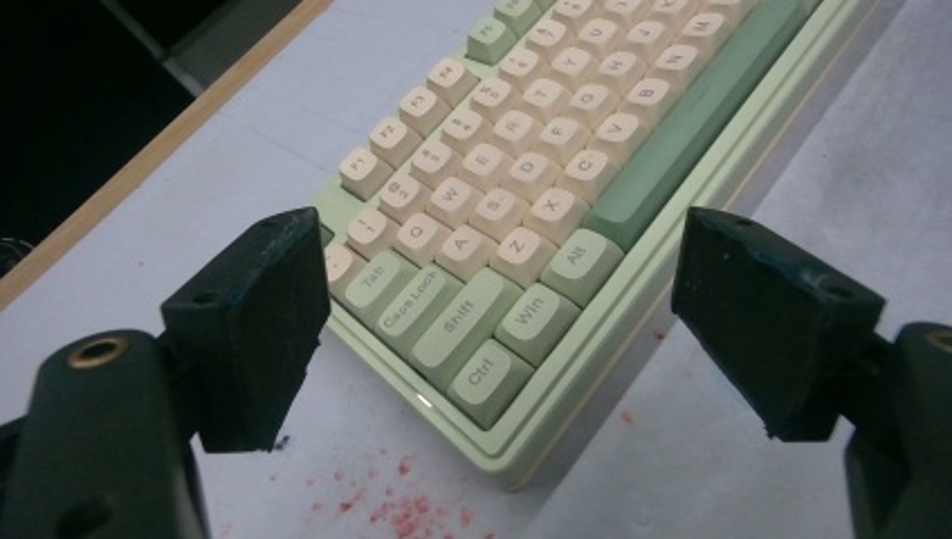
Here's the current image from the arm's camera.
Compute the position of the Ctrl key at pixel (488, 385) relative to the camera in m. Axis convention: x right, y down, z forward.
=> 0.003, 0.033, 0.140
